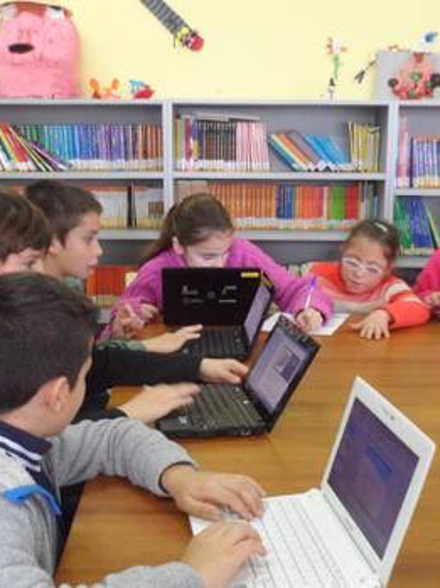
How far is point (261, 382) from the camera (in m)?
1.208
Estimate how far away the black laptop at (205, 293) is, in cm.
184.2
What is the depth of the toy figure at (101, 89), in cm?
314.6
